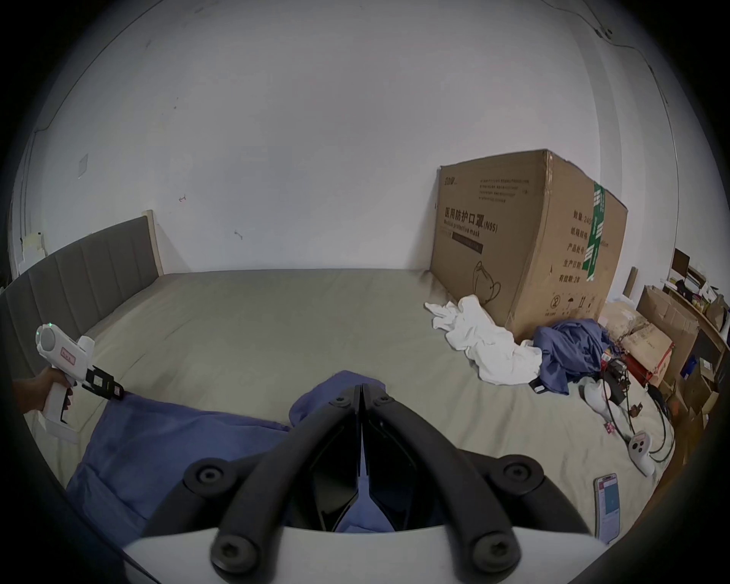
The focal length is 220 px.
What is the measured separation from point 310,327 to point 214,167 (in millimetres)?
913

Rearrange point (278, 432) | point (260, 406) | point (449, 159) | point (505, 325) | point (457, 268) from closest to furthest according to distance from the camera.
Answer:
1. point (278, 432)
2. point (260, 406)
3. point (505, 325)
4. point (457, 268)
5. point (449, 159)

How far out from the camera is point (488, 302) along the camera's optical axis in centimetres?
55.4

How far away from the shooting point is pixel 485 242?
22.26 inches

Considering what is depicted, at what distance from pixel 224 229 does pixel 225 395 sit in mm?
866

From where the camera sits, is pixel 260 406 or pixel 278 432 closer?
pixel 278 432

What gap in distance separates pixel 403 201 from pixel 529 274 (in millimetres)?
645

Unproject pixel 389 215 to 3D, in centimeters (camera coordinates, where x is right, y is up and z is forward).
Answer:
(10.6, 34.5, 91.6)

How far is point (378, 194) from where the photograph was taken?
87.6 cm

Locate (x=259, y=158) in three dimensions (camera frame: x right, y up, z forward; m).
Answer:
(-0.469, 0.592, 0.763)

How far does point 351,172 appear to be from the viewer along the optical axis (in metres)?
0.827

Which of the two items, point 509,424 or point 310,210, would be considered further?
point 310,210

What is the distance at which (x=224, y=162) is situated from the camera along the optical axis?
746 mm

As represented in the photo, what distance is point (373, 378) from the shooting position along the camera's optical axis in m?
0.394

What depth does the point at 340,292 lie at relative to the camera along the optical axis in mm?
754

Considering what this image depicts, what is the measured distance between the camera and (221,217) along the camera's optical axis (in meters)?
0.857

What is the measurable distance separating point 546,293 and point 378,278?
623 millimetres

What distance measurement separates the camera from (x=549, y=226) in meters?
0.345

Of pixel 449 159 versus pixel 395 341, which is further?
pixel 449 159

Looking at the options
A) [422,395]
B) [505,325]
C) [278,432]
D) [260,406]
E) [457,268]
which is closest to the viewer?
[278,432]

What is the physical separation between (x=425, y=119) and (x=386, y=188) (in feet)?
1.253

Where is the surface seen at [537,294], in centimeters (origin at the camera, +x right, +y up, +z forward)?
(41.8, -0.4, 41.9)
